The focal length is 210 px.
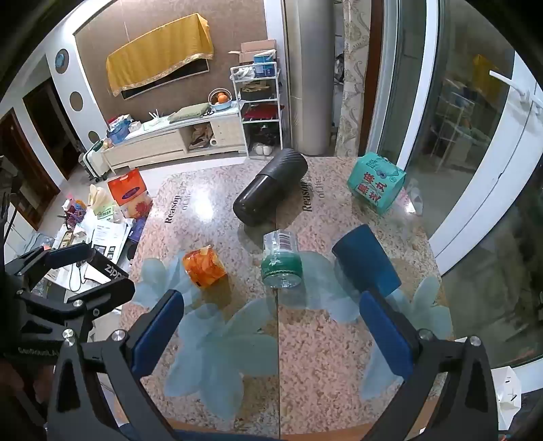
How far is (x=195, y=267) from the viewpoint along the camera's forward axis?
307mm

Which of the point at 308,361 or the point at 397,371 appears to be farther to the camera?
the point at 308,361

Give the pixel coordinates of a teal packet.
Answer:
(377, 185)

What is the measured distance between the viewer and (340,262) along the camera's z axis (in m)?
0.357

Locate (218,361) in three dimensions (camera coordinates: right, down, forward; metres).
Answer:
(-0.087, 0.210, 0.276)

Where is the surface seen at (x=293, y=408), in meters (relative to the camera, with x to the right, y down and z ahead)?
(0.030, 0.266, 0.224)

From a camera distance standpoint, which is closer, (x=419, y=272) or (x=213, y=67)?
(x=419, y=272)

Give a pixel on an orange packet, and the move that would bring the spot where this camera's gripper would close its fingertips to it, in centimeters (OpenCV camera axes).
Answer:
(203, 267), offset (-11.1, 2.2, 18.1)

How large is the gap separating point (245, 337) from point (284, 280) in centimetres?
11.3

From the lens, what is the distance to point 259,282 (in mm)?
352

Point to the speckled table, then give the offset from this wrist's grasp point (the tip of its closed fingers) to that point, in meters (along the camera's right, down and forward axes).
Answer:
(322, 356), offset (0.074, 0.156, 0.141)

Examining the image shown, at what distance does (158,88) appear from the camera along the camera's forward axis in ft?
4.836

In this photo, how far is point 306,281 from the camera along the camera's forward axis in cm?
34.4

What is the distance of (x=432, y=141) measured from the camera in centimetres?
140.3

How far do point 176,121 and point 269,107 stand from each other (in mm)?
849

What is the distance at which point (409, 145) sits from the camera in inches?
33.64

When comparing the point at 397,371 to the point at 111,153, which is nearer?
the point at 397,371

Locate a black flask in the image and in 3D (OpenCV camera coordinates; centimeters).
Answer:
(267, 190), at (-1.0, -7.4, 38.5)

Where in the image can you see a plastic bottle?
(281, 262)

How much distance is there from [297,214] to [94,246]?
3.185 ft

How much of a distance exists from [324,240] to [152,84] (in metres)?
2.189

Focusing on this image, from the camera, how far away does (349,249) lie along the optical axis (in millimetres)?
301
